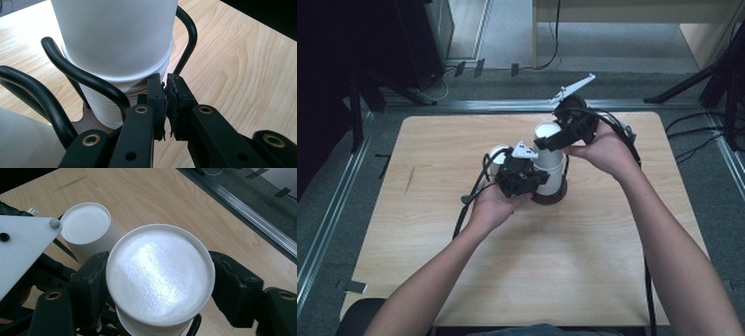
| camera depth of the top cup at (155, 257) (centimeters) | 8.4 |
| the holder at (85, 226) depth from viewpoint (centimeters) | 17.0 |
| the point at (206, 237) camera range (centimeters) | 33.0 |
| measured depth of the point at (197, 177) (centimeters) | 131.7 |
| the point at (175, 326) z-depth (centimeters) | 7.0 |
